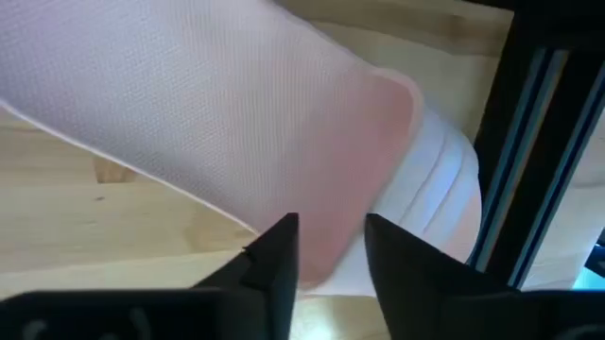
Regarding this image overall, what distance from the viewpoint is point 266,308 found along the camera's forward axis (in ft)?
0.18

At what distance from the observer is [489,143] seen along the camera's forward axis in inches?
9.34

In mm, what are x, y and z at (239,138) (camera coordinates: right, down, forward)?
(-36, -19, 170)

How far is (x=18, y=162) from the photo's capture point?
0.17 m

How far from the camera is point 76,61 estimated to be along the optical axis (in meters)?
0.14

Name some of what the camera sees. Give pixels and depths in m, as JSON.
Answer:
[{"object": "broad strap", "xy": [379, 132], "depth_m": 0.166}]

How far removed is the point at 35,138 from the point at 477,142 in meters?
0.29

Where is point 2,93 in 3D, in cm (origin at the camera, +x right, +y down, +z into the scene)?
(-13.8, -3.6, 13.8)

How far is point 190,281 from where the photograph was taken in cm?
21.9

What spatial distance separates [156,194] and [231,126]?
0.07 meters

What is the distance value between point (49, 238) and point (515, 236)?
14.01 inches

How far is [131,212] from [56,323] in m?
0.18

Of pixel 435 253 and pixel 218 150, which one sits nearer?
pixel 435 253

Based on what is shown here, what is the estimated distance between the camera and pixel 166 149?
6.45 inches

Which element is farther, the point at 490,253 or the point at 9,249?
the point at 490,253

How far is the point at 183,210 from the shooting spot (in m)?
0.20

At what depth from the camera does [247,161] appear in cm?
17.4

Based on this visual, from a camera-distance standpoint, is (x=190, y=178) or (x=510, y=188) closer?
(x=190, y=178)
